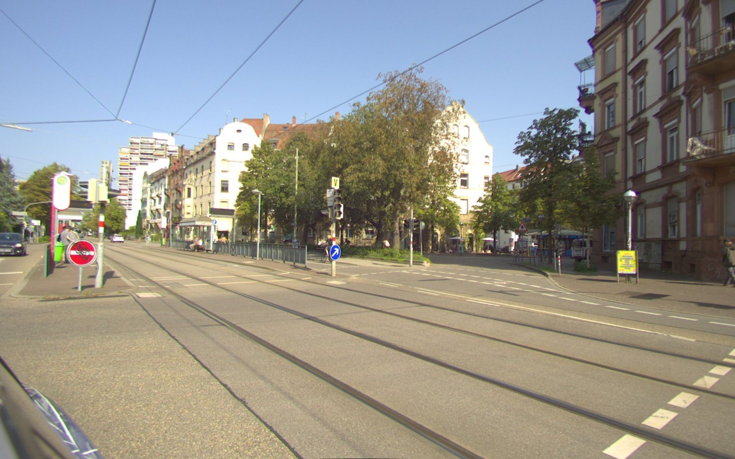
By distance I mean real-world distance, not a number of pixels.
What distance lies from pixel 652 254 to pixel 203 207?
6484 centimetres

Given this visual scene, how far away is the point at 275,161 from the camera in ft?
141

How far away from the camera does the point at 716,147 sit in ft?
48.7

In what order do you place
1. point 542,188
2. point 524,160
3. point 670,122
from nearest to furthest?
point 670,122
point 542,188
point 524,160

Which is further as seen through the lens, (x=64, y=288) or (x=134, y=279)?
(x=134, y=279)

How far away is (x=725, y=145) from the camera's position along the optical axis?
1471 centimetres

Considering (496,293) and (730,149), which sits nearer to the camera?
(496,293)

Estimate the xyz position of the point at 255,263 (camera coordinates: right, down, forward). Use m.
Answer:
(-5.48, 1.78, 19.73)

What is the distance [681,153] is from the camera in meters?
18.5

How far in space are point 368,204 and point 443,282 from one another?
19937 mm

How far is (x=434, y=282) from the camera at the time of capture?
44.8 feet

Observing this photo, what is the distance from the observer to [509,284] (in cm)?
1379

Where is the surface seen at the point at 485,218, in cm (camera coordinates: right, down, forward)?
(1411, -102, 4349)

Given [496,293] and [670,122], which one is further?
[670,122]

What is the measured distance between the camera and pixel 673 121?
63.2ft

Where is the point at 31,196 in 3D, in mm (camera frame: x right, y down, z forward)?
(-56943, -5245, 65919)

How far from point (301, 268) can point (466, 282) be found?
772 centimetres

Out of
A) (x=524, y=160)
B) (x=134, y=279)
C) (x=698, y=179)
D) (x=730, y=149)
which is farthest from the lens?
(x=524, y=160)

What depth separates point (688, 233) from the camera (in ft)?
58.9

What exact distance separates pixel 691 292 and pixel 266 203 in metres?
37.8

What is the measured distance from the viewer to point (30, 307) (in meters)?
7.28

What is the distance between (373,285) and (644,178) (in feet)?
63.2

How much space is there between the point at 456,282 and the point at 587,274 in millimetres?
8050
